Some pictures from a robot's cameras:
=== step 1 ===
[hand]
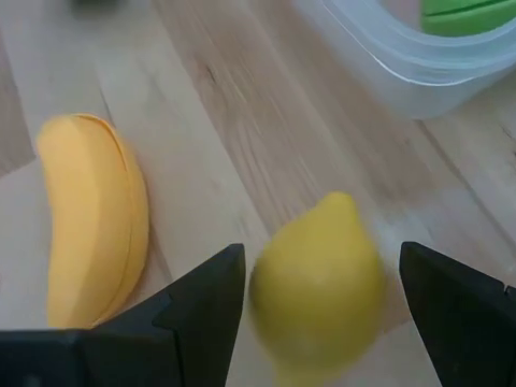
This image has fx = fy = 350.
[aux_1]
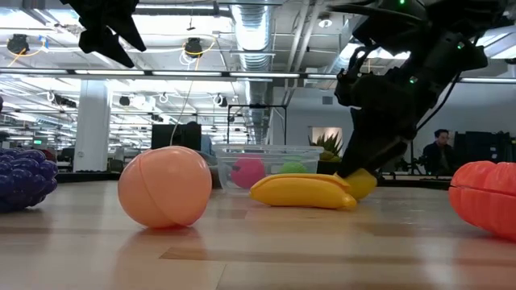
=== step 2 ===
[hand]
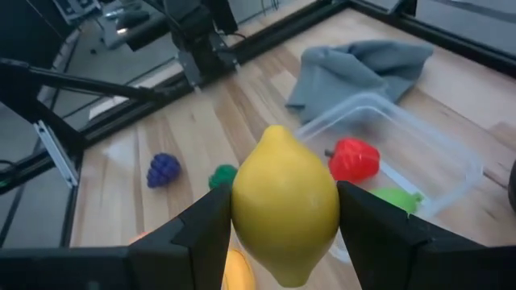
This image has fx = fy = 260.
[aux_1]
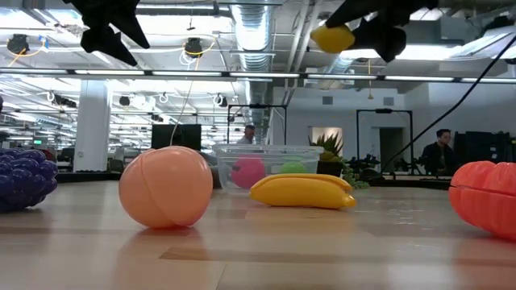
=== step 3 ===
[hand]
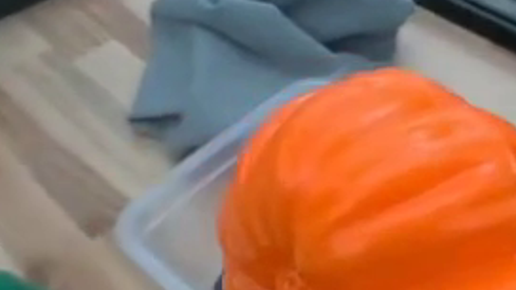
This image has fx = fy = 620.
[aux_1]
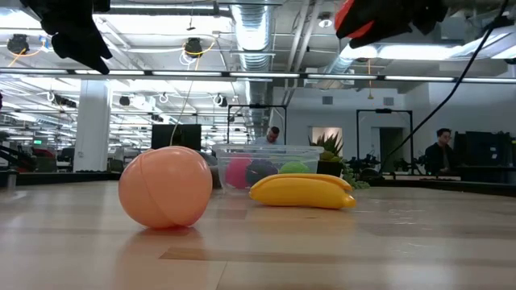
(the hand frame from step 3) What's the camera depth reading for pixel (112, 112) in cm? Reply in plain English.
The distance from the camera to pixel (112, 112) is 49.6 centimetres.
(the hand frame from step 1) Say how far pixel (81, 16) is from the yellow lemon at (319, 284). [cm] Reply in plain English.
Straight-line distance, pixel (81, 16) to the yellow lemon at (319, 284): 20.6 centimetres.
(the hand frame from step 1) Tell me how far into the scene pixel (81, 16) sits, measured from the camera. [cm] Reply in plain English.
The distance between the camera and pixel (81, 16) comes out to 20.9 centimetres.
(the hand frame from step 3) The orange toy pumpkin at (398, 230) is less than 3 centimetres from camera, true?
no
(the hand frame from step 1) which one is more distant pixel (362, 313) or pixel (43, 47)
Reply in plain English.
Measured from the camera, the farther of pixel (362, 313) and pixel (43, 47) is pixel (43, 47).
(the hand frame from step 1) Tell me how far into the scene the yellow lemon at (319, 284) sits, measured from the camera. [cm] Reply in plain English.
The estimated depth of the yellow lemon at (319, 284) from the camera is 9.4 centimetres.
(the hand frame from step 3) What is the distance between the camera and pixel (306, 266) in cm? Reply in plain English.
From the look of it, pixel (306, 266) is 7.2 centimetres from the camera.
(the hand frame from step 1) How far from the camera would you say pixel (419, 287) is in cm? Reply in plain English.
From the lens, pixel (419, 287) is about 8.8 centimetres away.
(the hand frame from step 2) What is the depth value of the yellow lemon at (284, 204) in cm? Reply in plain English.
The camera sees the yellow lemon at (284, 204) at a depth of 8.8 centimetres.
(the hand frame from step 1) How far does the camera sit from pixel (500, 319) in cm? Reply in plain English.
From where the picture was taken, pixel (500, 319) is about 5.8 centimetres away.
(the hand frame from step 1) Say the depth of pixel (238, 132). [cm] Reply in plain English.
Looking through the camera, pixel (238, 132) is about 16.1 centimetres away.
